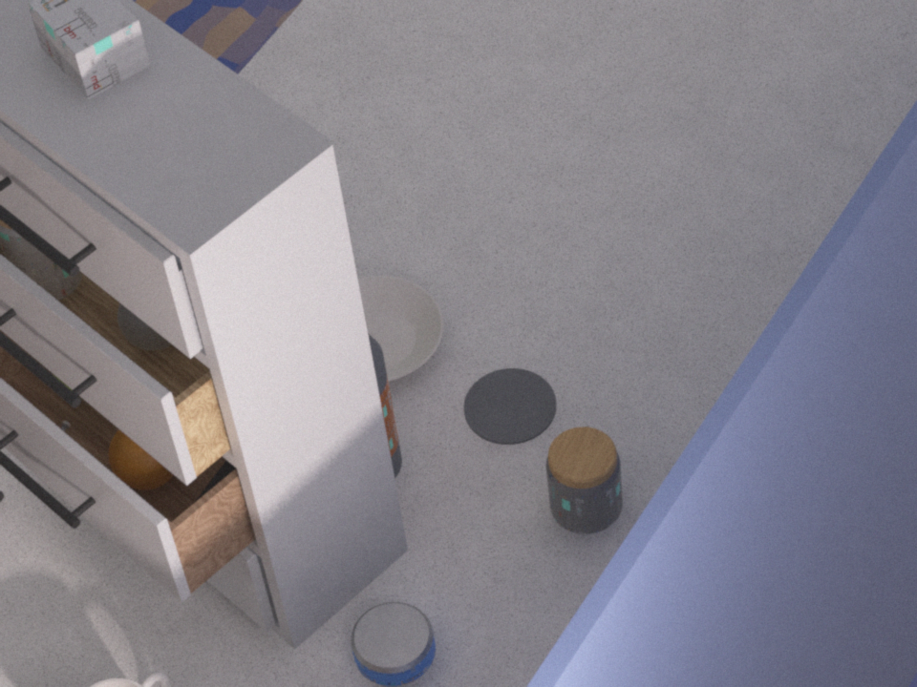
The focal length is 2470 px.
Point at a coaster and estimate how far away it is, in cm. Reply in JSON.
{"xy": [510, 406], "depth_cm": 273.9}
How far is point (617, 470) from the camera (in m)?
2.580
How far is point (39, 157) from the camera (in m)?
2.189
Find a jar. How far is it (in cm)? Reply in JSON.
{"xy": [584, 480], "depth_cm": 255.4}
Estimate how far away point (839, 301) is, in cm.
244.1
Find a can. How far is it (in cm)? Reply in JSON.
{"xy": [393, 644], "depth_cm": 252.6}
